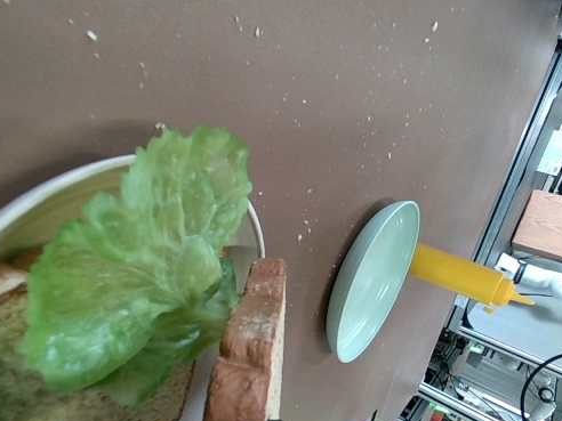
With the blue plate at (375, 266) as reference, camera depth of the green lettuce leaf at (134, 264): closer.
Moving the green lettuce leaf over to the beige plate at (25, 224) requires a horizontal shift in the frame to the left.
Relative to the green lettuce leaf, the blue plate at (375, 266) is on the right in the image.
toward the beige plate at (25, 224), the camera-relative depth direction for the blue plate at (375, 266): closer
